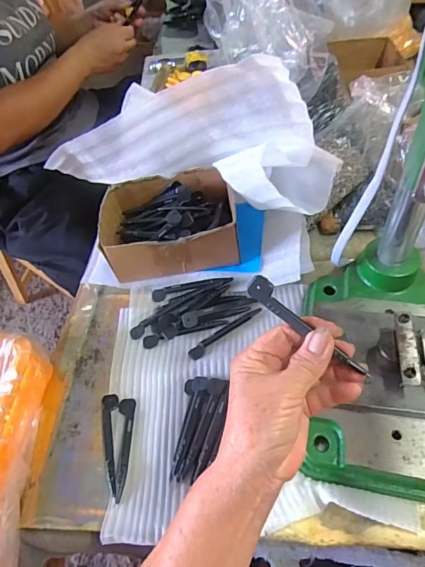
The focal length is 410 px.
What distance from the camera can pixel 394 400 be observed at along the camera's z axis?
357 mm

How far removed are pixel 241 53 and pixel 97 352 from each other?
1.536 feet

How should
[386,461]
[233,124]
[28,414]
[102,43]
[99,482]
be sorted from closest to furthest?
[386,461] < [99,482] < [28,414] < [233,124] < [102,43]

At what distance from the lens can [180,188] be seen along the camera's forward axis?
0.54 m

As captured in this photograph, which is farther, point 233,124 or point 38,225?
point 38,225

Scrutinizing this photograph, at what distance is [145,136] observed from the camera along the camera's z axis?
1.679 ft

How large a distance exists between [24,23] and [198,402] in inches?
27.60

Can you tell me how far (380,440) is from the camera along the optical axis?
1.148ft

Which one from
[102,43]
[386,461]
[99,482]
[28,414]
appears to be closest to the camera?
[386,461]

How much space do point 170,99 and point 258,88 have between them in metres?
0.10

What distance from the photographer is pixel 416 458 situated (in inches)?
13.34

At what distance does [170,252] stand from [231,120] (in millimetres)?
171

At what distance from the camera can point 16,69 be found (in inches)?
26.95

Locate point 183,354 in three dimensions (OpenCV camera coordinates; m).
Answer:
(-0.032, 0.078, 0.456)

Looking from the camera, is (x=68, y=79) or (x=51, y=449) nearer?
(x=51, y=449)

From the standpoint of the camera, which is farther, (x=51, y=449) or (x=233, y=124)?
(x=233, y=124)

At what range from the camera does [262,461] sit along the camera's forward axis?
250mm

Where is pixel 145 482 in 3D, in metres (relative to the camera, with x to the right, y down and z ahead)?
(-0.061, 0.182, 0.377)

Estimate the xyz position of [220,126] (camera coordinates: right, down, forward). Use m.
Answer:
(0.010, -0.188, 0.495)

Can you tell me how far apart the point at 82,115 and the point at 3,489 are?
680 mm

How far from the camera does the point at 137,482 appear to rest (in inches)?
14.84

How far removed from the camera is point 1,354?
0.45 metres

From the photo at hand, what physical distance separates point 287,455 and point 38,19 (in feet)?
2.74
